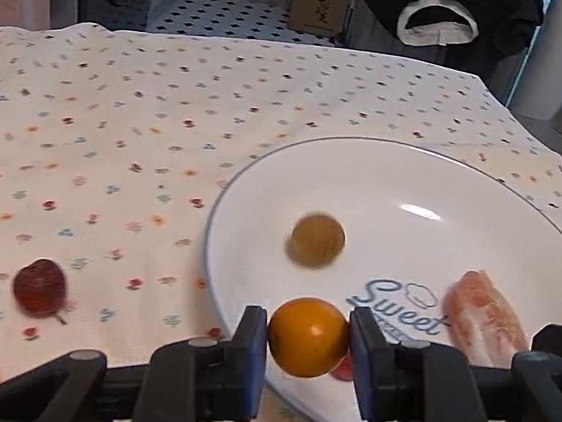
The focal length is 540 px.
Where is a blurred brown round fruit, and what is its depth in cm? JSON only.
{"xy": [317, 241], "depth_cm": 27.2}
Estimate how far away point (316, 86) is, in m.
0.457
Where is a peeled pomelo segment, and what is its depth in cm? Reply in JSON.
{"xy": [484, 321], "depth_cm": 24.7}
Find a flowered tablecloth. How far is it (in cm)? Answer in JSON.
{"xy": [27, 157], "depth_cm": 30.6}
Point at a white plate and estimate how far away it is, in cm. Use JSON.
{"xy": [462, 244], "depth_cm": 31.2}
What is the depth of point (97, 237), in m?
0.266
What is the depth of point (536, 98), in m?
1.277
